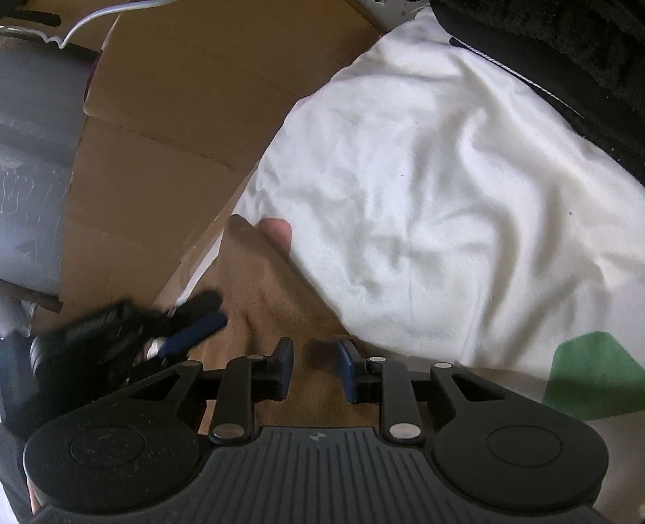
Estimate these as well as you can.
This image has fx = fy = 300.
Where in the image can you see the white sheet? x=444, y=181
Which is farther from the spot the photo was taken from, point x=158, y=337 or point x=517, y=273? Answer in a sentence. Point x=158, y=337 lies farther out.
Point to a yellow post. I don't see any yellow post in this image.
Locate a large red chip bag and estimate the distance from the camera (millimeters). No large red chip bag in view, so I can't say.
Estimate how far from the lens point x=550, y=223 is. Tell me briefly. Approximately 95 millimeters.
